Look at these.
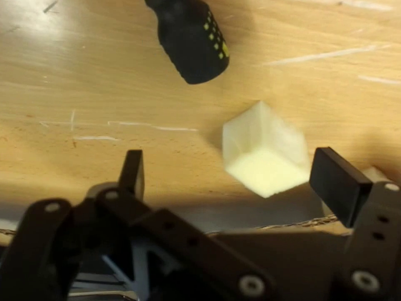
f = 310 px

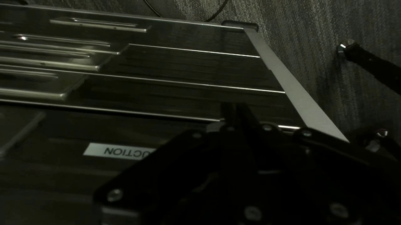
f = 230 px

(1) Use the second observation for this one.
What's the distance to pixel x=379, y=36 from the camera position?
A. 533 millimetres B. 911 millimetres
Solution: B
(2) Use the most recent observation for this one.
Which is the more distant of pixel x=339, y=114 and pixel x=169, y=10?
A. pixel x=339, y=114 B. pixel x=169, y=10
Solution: A
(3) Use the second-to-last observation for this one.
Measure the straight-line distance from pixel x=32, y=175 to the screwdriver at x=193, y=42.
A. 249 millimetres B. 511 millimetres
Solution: A
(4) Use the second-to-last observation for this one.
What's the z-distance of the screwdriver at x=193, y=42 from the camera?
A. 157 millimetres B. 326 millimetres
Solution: A
